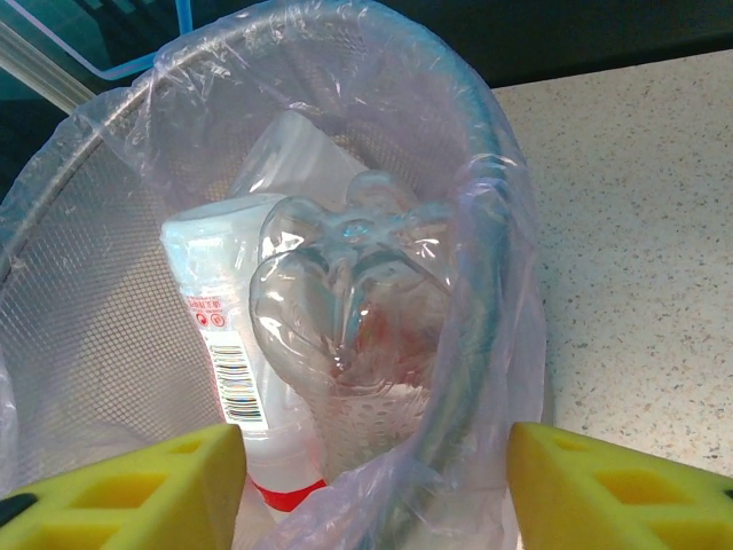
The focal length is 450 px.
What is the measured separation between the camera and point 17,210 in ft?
0.745

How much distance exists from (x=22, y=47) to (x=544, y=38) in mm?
721

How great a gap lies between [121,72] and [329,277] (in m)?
0.692

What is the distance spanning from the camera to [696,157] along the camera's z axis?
14.24 inches

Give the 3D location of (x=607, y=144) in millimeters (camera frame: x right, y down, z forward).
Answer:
(217, -122, 404)

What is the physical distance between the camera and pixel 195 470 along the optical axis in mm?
70

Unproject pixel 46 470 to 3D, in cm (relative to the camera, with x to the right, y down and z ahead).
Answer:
(-14.6, 8.6, 20.1)

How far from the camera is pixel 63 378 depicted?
0.224 metres

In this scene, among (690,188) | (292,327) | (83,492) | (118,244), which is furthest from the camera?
(690,188)

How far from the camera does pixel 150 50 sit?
60.1cm

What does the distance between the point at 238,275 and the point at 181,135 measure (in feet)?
0.394

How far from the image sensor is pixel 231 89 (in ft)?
0.751

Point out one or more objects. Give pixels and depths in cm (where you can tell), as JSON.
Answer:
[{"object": "white-labelled bottle", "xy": [223, 309], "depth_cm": 17.4}, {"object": "clear bottle", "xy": [345, 287]}, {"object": "bin", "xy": [490, 183], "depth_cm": 10.6}]

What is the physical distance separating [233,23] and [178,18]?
1.371 feet

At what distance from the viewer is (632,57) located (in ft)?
1.405

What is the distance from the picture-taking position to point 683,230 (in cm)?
34.4

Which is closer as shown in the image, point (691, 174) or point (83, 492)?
point (83, 492)

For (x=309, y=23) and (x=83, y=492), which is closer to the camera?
(x=83, y=492)
